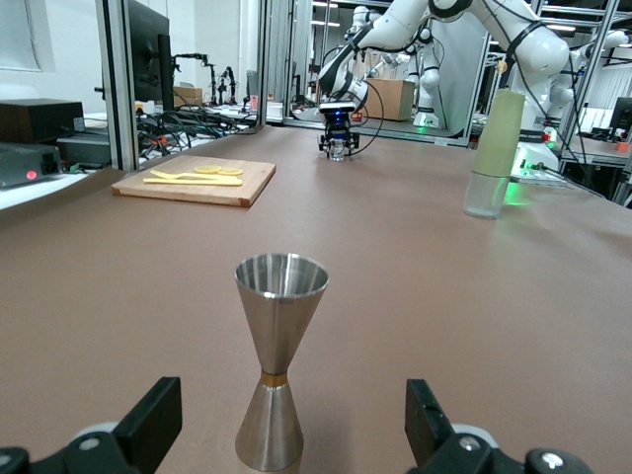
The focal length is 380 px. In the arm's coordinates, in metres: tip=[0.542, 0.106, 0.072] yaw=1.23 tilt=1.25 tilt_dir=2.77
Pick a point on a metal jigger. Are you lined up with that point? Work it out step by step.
Metal jigger: pixel (281, 286)
Spot straight below the gripper: below the picture
Error right in the picture ≈ -0.010 m
Error up in the picture ≈ 0.052 m
Picture right, in the arm's axes = (cos(yaw), sin(yaw)) = (cos(1.23), sin(1.23)) = (0.334, 0.942)
Picture up, in the arm's axes = (-sin(yaw), cos(yaw)) = (-0.942, 0.334)
Move = error right * picture right + error up * picture up = -0.010 * (0.334, 0.942) + 0.052 * (-0.942, 0.334) = (-0.052, 0.008) m
Goal = tip + move = (0.542, 0.106) + (-0.052, 0.008) = (0.490, 0.114) m
Length of the move = sqrt((-0.052)^2 + 0.008^2) = 0.053 m
Lined up (within 0.02 m)? 0.053 >= 0.02, so no
